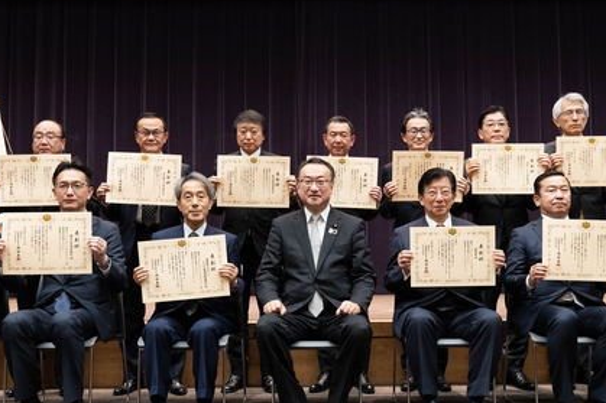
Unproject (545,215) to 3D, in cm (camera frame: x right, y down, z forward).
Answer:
(131, 8, 399)

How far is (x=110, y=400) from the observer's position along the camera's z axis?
443 centimetres

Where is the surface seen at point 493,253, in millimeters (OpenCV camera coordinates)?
(979, 267, 3792)

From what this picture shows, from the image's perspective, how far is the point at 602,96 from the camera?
842cm

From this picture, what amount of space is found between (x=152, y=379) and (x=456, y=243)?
1662mm

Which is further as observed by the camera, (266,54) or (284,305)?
(266,54)

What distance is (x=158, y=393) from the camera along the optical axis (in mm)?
3670

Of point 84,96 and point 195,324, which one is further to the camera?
point 84,96

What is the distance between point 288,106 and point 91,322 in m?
4.94

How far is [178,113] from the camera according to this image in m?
8.39

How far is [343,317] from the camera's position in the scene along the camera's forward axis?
3810 mm

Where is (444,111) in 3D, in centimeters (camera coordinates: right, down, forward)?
(160, -101, 840)

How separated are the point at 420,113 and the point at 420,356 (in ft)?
5.45

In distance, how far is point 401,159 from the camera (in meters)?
4.42

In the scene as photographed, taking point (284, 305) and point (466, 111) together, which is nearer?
point (284, 305)

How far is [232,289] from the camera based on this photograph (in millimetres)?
3869

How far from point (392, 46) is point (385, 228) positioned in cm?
204

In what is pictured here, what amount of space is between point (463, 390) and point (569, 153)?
1.60 m

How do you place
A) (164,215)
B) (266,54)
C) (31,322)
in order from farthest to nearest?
(266,54) → (164,215) → (31,322)

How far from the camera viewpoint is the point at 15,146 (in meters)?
8.41

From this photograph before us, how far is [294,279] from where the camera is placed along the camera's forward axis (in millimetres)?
3970

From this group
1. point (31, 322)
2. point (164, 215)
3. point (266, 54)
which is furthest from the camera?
point (266, 54)

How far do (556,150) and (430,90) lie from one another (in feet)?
13.1
